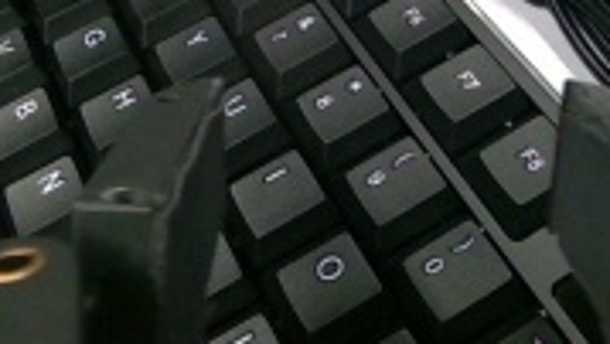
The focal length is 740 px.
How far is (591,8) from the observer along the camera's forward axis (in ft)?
0.51

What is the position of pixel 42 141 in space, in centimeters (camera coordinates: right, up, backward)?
(-5.3, 0.6, -15.0)

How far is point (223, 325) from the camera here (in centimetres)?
12.8

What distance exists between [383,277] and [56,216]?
0.195 feet

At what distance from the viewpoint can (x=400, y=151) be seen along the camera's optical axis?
134 millimetres

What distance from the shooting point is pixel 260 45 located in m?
0.15

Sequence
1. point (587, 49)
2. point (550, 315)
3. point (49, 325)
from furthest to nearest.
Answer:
point (587, 49) > point (550, 315) > point (49, 325)

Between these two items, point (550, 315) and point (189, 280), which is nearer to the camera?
point (189, 280)

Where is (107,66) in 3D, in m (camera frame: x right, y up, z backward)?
(-0.042, 0.022, -0.155)

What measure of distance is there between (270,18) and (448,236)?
62 mm

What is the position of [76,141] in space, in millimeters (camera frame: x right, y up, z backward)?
(-47, 7, -154)

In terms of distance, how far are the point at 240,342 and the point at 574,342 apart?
0.05m

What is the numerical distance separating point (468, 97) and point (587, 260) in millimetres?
53

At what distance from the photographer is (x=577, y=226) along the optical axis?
9.1cm

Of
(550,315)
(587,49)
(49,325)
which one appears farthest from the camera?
(587,49)

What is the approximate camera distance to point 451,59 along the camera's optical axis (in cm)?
14.1

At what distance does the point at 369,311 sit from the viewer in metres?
0.12

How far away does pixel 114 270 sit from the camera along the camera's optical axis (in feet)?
0.22

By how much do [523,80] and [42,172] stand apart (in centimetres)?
9.4

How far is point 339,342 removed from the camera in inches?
4.87

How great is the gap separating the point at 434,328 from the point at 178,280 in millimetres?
61

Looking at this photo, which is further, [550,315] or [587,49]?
[587,49]
